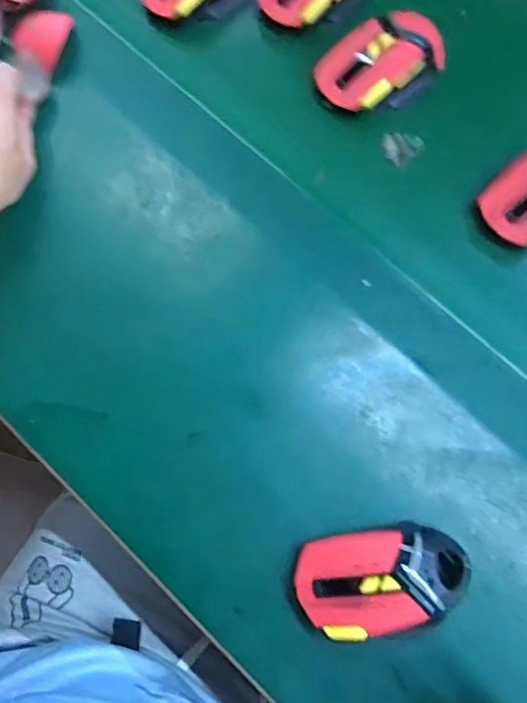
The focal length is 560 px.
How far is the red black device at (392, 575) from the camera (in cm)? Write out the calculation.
Endpoints: (294, 597), (469, 565)
Real size ≈ 12.2 cm
Size in the image = √((469 - 294)² + (597 - 565)²) = 178 px
Depth = focal length × real size / size in the image = 560 × 12.2 / 178 = 38.4 cm
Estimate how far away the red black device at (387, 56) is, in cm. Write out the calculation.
Endpoints: (329, 106), (432, 22)
Real size ≈ 11.4 cm
Size in the image = √((432 - 329)² + (106 - 22)²) = 133 px
Depth = focal length × real size / size in the image = 560 × 11.4 / 133 = 48.0 cm
